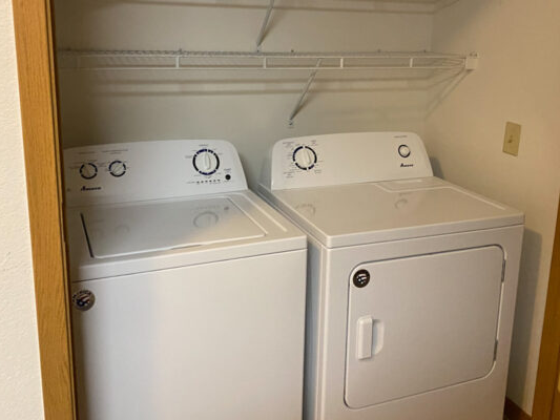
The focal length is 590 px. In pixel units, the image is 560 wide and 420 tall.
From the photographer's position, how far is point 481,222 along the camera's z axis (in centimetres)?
181

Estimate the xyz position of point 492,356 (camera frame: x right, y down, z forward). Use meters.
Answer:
(0.71, 0.49, 1.98)

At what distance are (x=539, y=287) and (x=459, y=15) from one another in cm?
107

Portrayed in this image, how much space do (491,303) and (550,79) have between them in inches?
29.6

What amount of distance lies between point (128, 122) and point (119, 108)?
57 mm

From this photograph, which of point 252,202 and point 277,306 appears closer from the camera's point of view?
point 277,306

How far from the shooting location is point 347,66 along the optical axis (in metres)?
2.34

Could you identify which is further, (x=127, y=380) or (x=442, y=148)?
(x=442, y=148)

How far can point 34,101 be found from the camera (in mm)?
995

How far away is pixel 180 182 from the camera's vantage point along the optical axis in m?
2.01

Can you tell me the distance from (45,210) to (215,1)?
1.29 metres

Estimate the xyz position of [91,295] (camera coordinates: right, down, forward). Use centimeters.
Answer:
(-45, 21, 144)

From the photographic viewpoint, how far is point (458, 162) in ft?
7.78

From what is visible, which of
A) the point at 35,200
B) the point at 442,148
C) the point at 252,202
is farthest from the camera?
the point at 442,148

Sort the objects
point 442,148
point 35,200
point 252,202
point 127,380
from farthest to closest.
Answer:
point 442,148
point 252,202
point 127,380
point 35,200

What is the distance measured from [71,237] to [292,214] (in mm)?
663

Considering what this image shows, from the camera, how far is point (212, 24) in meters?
2.11

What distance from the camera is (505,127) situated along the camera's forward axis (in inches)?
83.1

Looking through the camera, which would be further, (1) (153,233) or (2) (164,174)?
(2) (164,174)

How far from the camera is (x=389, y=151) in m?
2.28

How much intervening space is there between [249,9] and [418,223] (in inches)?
39.5

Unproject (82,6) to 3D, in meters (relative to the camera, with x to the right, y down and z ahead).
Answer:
(-0.64, -0.66, 1.94)

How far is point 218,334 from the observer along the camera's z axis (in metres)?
1.60
